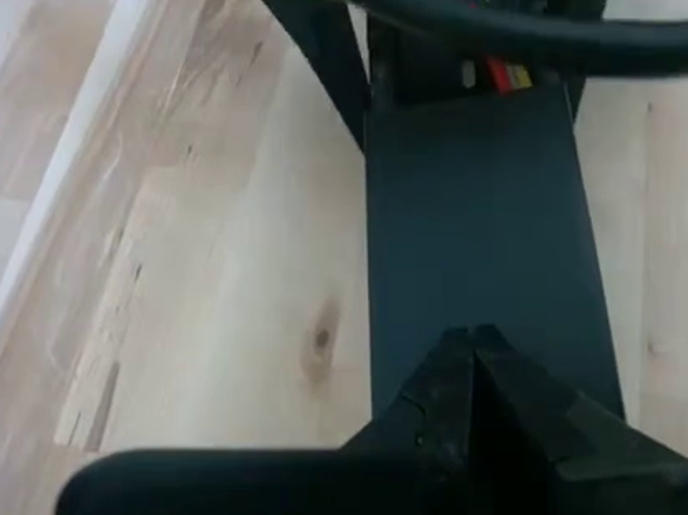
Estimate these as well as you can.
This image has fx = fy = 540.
Operator: The spot at (29,447) is less than 390 mm from camera, true? Reply YES or NO.
Robot: YES
Operator: Which is the more distant of the spot at (461,428) and the spot at (277,332)?
Robot: the spot at (277,332)
Operator: Camera-to-spot at (20,58) range in millimeters? No need to be exact.
Robot: 216 mm
Operator: What's the distance to the spot at (547,187) from the camera position in millimeters? No need to be exact.
Robot: 108 mm
Operator: How far does the camera sit from the spot at (208,332) in millimeters? No need to be exact.
Robot: 160 mm
Operator: What depth does the camera see the spot at (486,166) at in millimeters? No need to be exact.
Robot: 113 mm
Operator: If you stretched a string from the spot at (20,58) straight to the spot at (277,332), how long would it be in millimeters? No need to be exact.
Robot: 152 mm
